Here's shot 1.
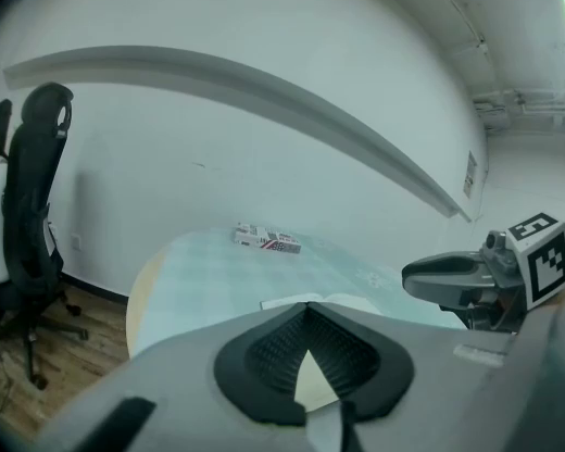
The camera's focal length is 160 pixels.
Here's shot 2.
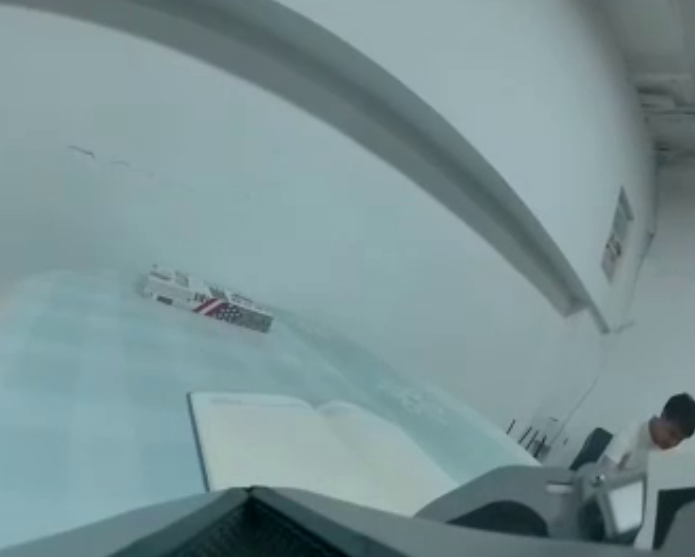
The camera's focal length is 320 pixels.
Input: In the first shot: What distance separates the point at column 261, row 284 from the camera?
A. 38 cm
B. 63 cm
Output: A.
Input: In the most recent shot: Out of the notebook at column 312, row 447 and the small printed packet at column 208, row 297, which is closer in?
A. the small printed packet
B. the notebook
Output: B.
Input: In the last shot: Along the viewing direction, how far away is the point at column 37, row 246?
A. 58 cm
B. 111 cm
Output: A.
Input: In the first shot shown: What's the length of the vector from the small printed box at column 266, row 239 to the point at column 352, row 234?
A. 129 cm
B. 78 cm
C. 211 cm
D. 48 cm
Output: B.
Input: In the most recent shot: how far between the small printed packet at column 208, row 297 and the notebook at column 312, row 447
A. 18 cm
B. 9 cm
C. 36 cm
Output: C.
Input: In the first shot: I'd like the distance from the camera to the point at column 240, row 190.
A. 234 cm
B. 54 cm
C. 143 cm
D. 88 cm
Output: D.
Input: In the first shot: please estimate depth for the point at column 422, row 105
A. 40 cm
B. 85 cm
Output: B.
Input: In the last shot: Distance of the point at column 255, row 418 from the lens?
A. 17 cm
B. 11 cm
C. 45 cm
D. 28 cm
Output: D.
